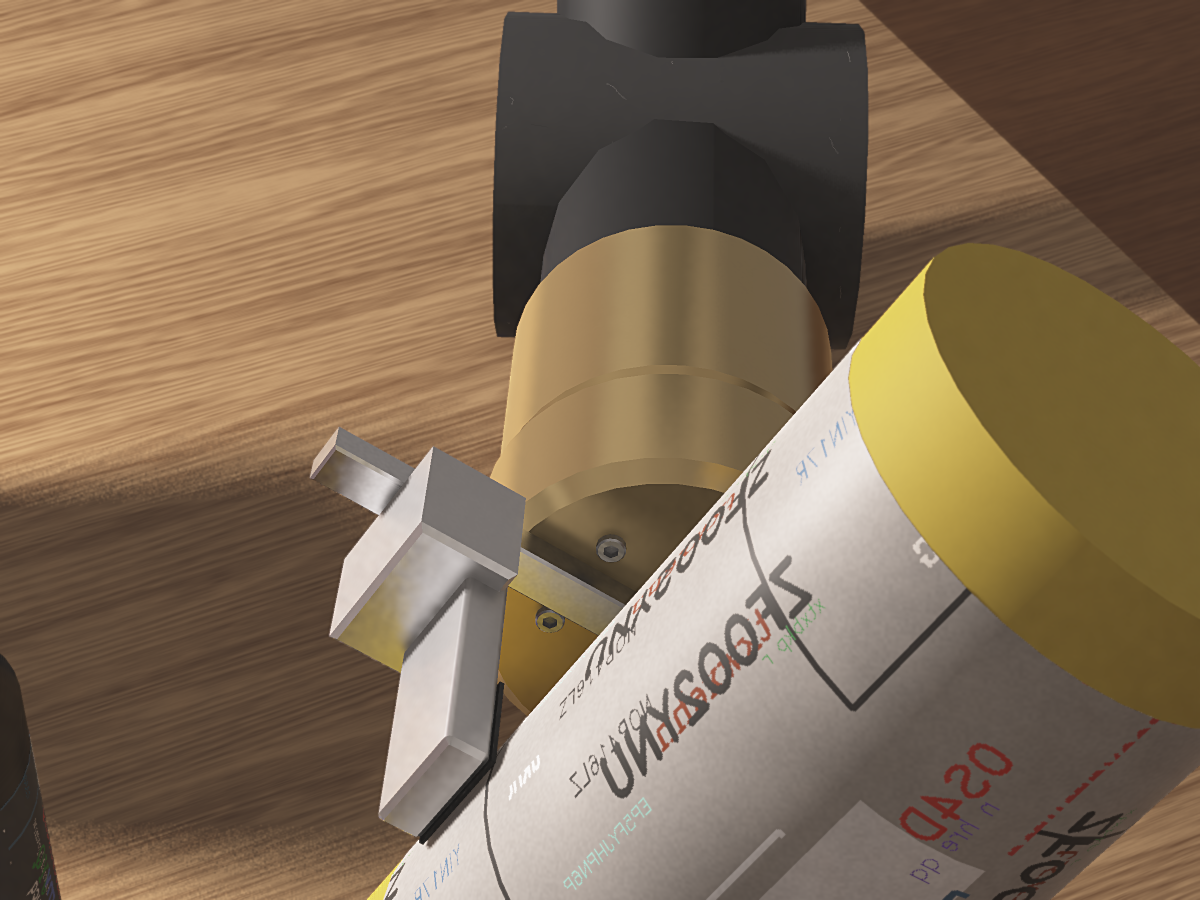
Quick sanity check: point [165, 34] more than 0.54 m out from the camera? Yes
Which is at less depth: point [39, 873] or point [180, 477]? point [39, 873]
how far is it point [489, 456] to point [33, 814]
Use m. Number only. 0.25
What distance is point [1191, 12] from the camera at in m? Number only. 2.54
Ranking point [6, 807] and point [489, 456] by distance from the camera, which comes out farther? point [489, 456]
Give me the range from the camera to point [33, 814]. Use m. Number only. 0.61
